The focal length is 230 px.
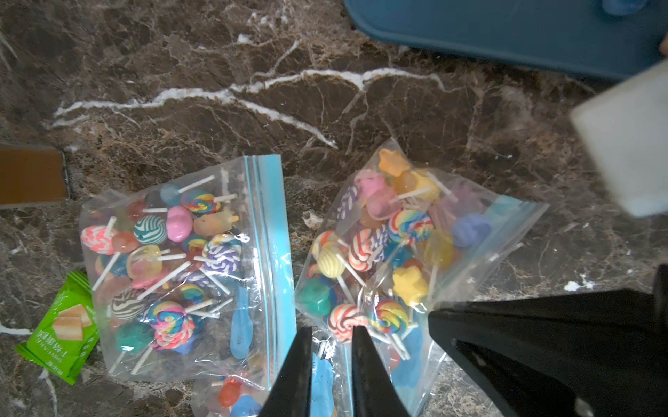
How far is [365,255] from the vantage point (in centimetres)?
15.6

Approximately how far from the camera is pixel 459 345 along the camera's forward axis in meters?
0.119

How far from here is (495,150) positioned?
16.8 cm

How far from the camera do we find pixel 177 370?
0.166 m

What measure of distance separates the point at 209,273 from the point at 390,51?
19.6 cm

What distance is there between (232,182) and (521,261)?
0.711 feet

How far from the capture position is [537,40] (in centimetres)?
15.6

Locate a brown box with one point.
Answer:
(32, 172)

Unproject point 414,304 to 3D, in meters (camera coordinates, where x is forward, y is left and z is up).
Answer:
(0.146, -0.052, -0.056)

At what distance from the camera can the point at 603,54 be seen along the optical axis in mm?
154

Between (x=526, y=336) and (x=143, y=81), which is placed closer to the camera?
(x=526, y=336)

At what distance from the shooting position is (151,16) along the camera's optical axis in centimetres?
17.4

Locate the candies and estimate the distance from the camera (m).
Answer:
(376, 238), 0.156 m

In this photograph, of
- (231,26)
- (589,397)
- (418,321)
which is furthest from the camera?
(231,26)

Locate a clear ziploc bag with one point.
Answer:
(397,252)

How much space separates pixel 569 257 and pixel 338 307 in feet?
0.574

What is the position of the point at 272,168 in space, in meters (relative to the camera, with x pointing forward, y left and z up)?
(0.157, 0.039, 0.025)

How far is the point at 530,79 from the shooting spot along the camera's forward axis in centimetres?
16.2

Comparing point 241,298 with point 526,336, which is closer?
point 526,336

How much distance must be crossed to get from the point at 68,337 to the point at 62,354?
1.5 cm
